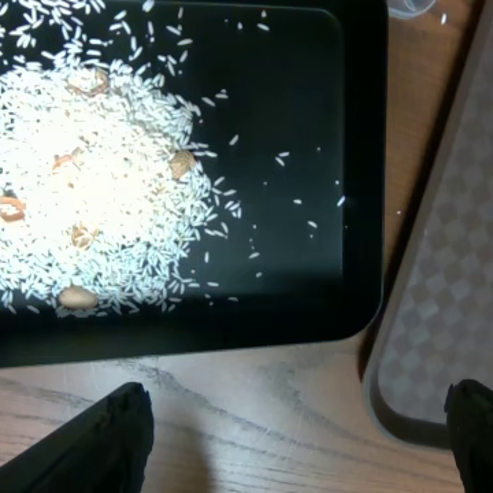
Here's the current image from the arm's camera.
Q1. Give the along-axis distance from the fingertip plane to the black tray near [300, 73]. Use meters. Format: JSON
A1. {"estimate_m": 0.191}

